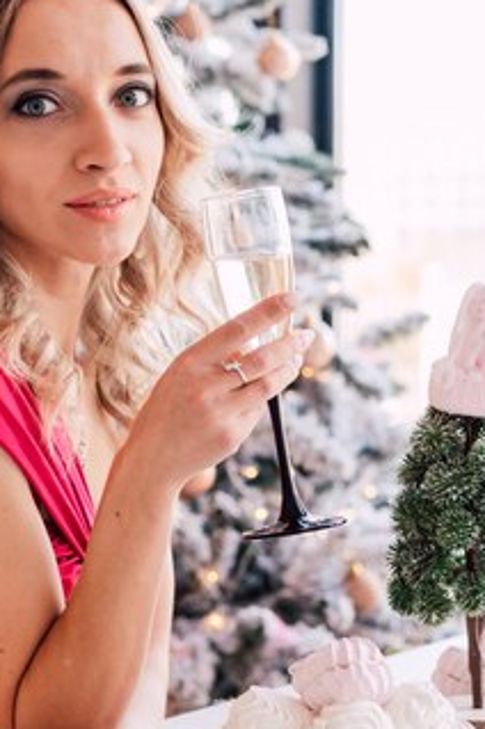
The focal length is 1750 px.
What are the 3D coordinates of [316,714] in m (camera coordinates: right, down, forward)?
(0.06, 0.28, 1.41)

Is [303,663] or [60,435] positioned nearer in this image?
[303,663]

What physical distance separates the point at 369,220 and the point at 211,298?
1.76 metres

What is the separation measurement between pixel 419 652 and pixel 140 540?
1.76 feet

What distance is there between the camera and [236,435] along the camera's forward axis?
155cm

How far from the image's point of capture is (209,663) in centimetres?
329

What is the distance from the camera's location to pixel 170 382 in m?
1.54

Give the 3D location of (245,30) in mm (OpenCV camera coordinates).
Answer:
(7, -660, 3428)

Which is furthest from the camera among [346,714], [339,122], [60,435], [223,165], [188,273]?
[339,122]

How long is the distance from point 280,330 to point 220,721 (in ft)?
1.64

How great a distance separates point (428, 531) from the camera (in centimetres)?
156

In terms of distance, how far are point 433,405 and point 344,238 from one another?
6.25ft

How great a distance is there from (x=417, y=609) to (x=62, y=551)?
1.45 ft

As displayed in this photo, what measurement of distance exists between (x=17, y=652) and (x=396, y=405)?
8.43 feet

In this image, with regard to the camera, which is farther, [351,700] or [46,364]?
[46,364]

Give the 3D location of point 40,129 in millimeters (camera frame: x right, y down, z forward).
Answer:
(-222, -259, 1906)

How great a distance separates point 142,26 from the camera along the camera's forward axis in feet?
6.76

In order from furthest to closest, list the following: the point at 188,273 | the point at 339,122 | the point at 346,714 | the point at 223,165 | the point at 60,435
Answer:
1. the point at 339,122
2. the point at 223,165
3. the point at 188,273
4. the point at 60,435
5. the point at 346,714

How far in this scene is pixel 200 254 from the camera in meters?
2.30

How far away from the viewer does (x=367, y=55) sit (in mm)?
4152

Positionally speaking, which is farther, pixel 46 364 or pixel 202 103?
pixel 202 103

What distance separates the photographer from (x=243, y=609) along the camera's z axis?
3388mm

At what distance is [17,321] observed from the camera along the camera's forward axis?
1876 mm
